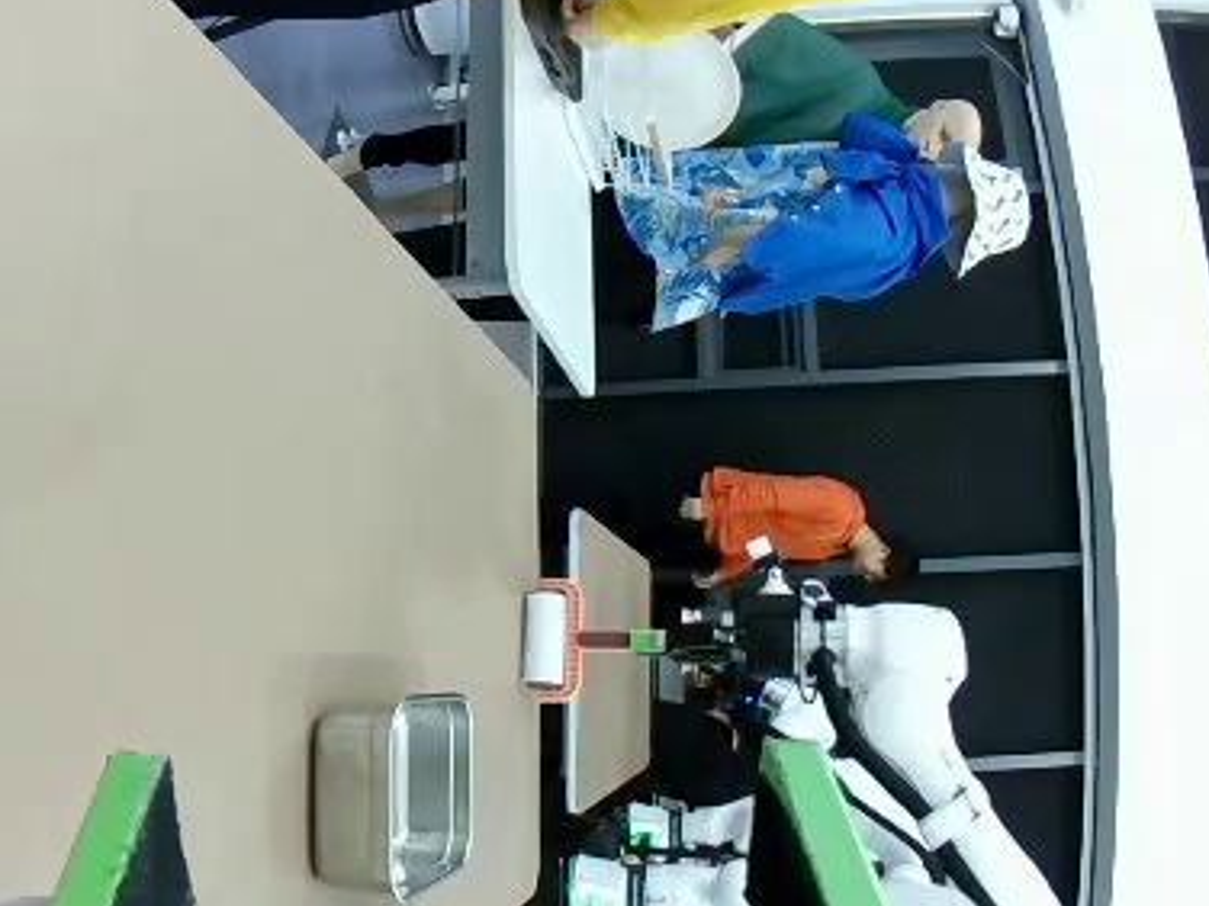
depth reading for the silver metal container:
66.5 cm.
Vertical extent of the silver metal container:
5.8 cm.
